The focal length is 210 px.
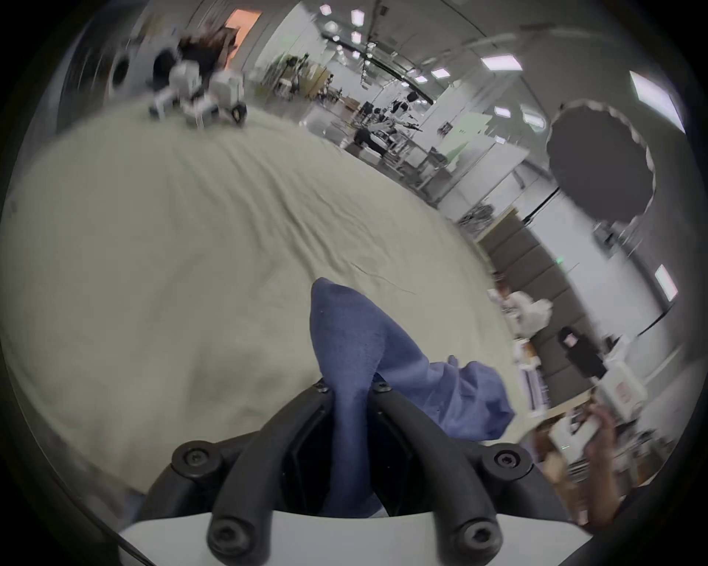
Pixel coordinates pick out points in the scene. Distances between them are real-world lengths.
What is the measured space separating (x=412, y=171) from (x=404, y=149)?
91.7 cm

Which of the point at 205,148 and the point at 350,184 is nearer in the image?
the point at 205,148

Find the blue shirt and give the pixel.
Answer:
[356,344]

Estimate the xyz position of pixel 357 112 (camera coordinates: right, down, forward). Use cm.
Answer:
(8.5, -499.9, 478.2)

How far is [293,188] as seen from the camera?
41.9 cm

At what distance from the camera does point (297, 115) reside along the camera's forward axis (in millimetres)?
2994

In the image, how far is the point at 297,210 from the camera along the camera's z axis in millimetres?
378

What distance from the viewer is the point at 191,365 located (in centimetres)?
14.9

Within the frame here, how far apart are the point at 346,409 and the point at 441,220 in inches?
43.36

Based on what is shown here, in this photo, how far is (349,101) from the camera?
454.5 cm

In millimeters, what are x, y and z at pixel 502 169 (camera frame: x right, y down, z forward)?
(2045, -1572, 2129)

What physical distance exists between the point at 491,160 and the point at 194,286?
3709mm

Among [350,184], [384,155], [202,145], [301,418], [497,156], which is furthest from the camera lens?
[384,155]

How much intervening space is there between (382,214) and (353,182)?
16.2 centimetres

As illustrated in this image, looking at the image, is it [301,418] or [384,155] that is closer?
[301,418]

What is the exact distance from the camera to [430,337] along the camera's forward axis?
14.76 inches

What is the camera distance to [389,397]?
0.256 ft

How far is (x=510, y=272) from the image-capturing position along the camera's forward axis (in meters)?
0.981
